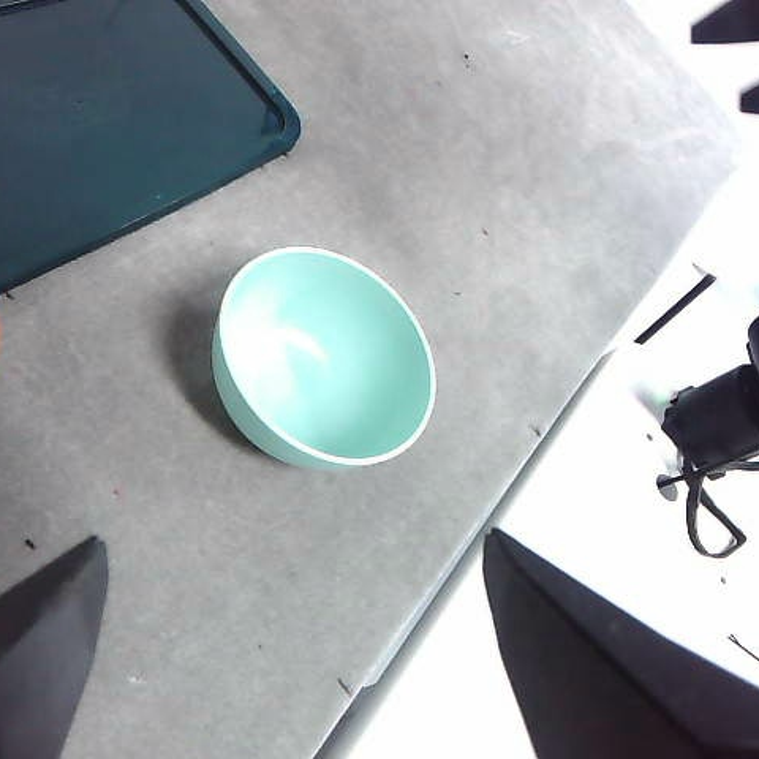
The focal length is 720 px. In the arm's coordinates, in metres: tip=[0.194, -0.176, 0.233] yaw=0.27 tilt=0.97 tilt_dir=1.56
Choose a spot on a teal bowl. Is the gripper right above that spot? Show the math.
Teal bowl: at (326, 356)
Where the gripper would land: (101, 714)
Error right in the image ~ 0.100 m
Error up in the image ~ 0.193 m
Image right, in the arm's axes = (cos(yaw), sin(yaw)) = (cos(0.27), sin(0.27)) = (0.964, 0.267)
Image up, in the arm's axes = (-sin(yaw), cos(yaw)) = (-0.267, 0.964)
Move = error right * image right + error up * image up = 0.100 * (0.964, 0.267) + 0.193 * (-0.267, 0.964) = (0.045, 0.213) m
Goal = tip + move = (0.194, -0.176) + (0.045, 0.213) = (0.239, 0.037) m
Distance to move = sqrt(0.045**2 + 0.213**2) = 0.218 m
Lined up (within 0.02 m)? 0.218 >= 0.02, so no
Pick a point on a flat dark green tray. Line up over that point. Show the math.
Flat dark green tray: at (51, 119)
Where the gripper would land: (101, 714)
Error right in the image ~ -0.074 m
Error up in the image ~ 0.298 m
Image right, in the arm's axes = (cos(yaw), sin(yaw)) = (cos(0.27), sin(0.27)) = (0.964, 0.267)
Image up, in the arm's axes = (-sin(yaw), cos(yaw)) = (-0.267, 0.964)
Move = error right * image right + error up * image up = -0.074 * (0.964, 0.267) + 0.298 * (-0.267, 0.964) = (-0.151, 0.268) m
Goal = tip + move = (0.194, -0.176) + (-0.151, 0.268) = (0.043, 0.092) m
Distance to move = sqrt((-0.151)**2 + 0.268**2) = 0.308 m
Already lined up (within 0.02 m)? 0.308 >= 0.02, so no
